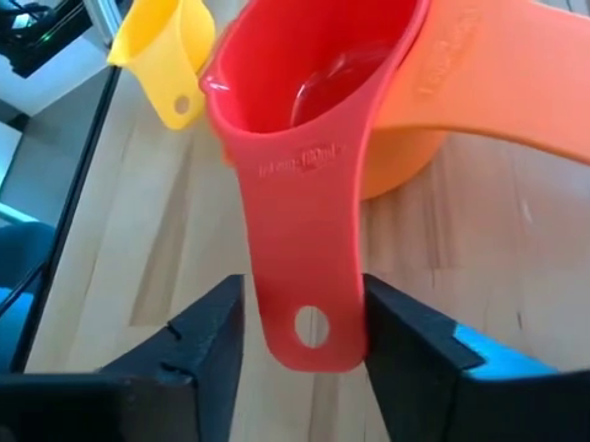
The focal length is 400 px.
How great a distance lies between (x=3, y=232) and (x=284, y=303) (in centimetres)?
135.6

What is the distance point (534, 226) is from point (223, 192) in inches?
5.47

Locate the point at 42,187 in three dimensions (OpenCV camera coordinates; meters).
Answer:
(-1.652, -0.221, 2.486)

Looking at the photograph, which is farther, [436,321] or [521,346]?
[521,346]

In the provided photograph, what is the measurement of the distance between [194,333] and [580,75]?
95 mm

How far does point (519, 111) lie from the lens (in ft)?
0.29

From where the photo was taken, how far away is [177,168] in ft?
0.79

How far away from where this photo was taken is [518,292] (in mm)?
119

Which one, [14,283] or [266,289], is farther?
[14,283]

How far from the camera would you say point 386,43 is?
15.1 centimetres

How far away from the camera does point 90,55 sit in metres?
2.67

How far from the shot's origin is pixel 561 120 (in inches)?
3.40

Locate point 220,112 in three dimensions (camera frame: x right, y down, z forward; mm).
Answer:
(-26, -37, 135)

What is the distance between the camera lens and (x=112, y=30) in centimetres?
35.9

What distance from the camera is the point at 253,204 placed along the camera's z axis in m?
0.11

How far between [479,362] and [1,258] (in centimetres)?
133.5

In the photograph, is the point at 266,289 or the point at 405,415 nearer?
the point at 405,415
